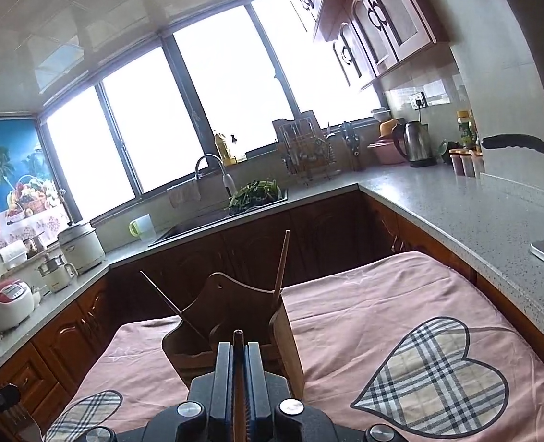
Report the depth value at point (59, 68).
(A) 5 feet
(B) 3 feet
A
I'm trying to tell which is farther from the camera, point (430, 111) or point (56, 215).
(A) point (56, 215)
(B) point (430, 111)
A
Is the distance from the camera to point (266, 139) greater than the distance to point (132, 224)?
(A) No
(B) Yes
B
